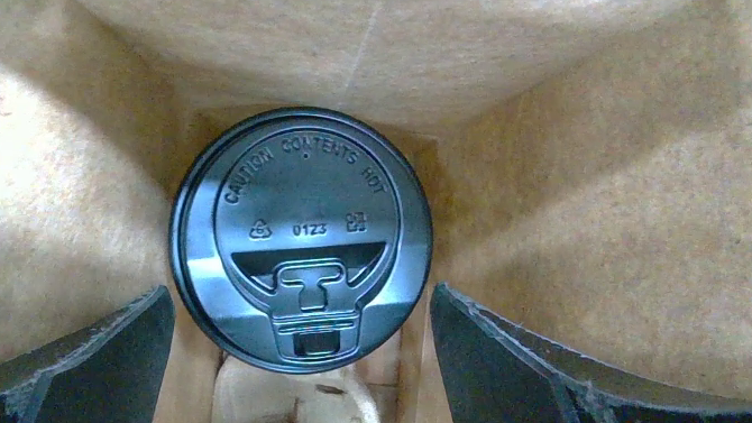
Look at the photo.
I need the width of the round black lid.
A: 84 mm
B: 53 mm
A
